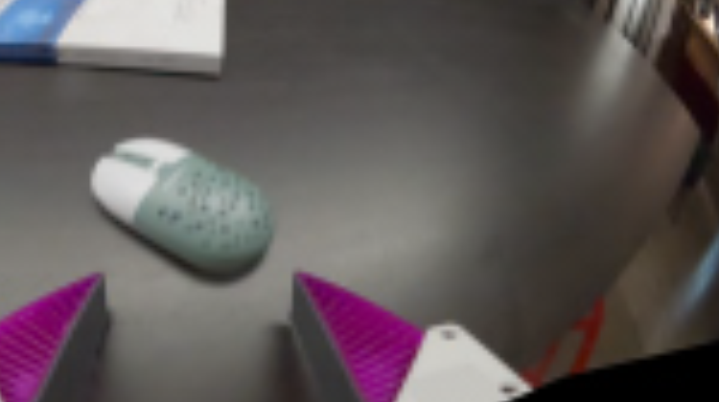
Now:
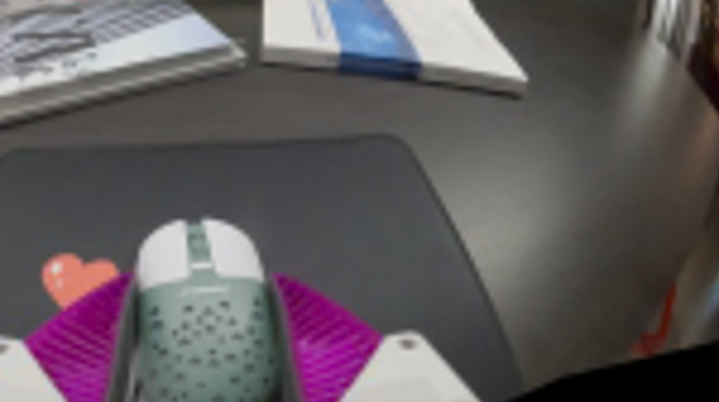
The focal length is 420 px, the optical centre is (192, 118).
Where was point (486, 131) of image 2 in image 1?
hidden
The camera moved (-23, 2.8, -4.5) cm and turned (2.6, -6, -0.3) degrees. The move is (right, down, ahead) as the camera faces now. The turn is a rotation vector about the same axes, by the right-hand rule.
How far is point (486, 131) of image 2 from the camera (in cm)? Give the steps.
Same point in image 1: hidden, so can't triangulate
Estimated depth ≈ 30.1 cm
